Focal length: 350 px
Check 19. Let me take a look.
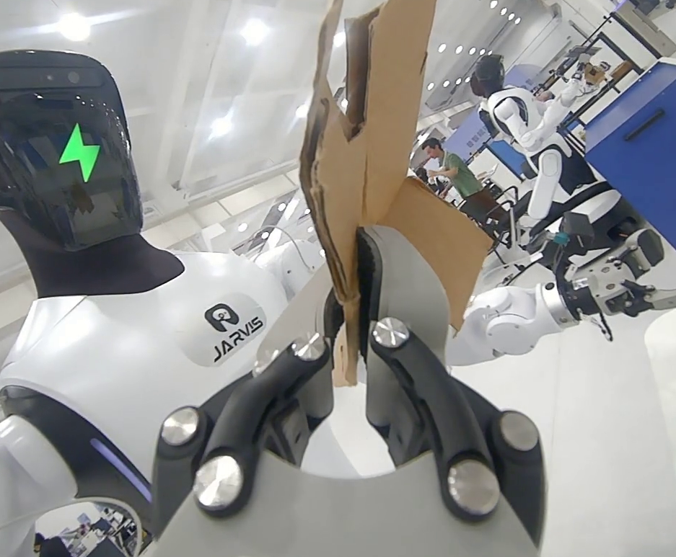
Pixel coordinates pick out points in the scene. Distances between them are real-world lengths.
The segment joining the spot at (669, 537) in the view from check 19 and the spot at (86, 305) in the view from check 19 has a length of 1.4 metres.
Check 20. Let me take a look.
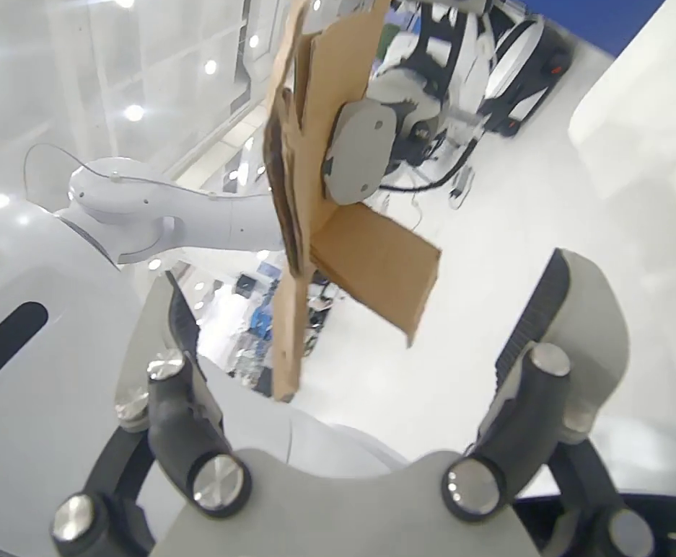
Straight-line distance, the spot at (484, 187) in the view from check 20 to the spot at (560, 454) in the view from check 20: 2.6 metres.
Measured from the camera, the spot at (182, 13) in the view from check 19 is 3.8 metres away.
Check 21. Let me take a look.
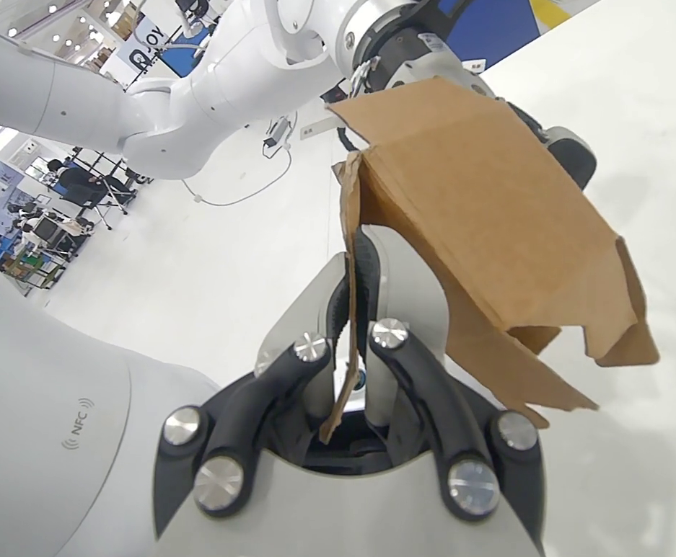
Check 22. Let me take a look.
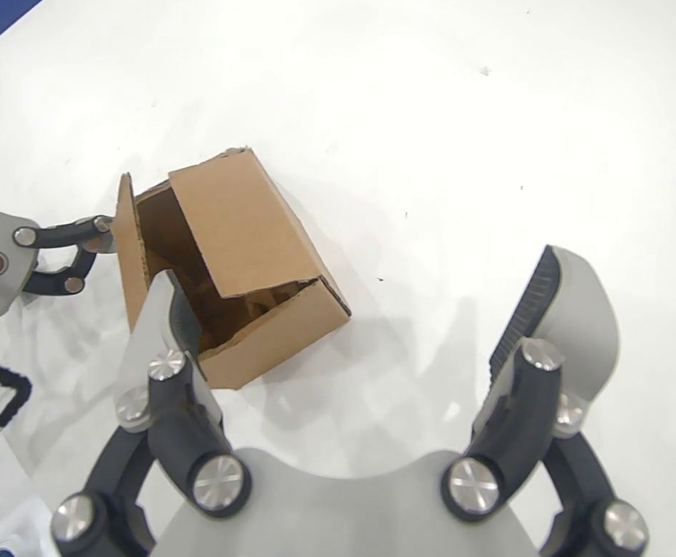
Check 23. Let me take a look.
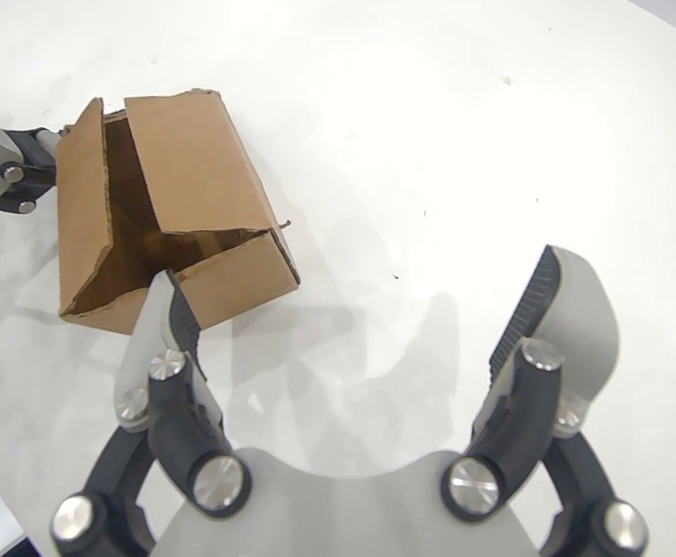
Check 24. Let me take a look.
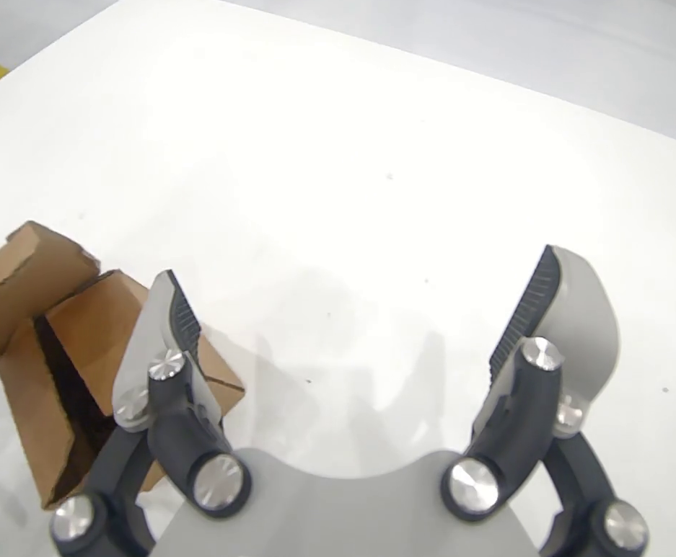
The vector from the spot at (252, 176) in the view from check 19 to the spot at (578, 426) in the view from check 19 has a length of 6.0 metres.
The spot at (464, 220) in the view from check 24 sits 0.3 metres from the camera.
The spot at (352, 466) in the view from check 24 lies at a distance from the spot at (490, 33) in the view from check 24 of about 2.0 metres.
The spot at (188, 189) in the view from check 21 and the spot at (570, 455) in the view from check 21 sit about 3.6 metres from each other.
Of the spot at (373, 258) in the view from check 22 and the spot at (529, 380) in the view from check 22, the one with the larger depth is the spot at (373, 258) in the view from check 22.
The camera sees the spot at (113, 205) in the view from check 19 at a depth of 0.4 metres.
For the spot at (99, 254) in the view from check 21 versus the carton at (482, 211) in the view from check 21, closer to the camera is the carton at (482, 211) in the view from check 21.
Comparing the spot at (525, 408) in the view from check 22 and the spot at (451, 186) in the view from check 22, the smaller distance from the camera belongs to the spot at (525, 408) in the view from check 22.
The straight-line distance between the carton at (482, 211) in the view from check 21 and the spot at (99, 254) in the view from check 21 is 5.1 metres.
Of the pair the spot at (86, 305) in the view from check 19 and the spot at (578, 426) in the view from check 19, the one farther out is the spot at (578, 426) in the view from check 19.
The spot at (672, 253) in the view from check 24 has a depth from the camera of 0.3 metres.
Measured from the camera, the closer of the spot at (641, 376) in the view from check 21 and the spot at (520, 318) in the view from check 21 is the spot at (520, 318) in the view from check 21.
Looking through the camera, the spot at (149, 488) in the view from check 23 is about 0.2 metres away.
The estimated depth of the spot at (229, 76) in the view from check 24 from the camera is 0.4 metres.
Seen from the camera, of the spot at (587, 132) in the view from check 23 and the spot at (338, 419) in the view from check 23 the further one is the spot at (587, 132) in the view from check 23.
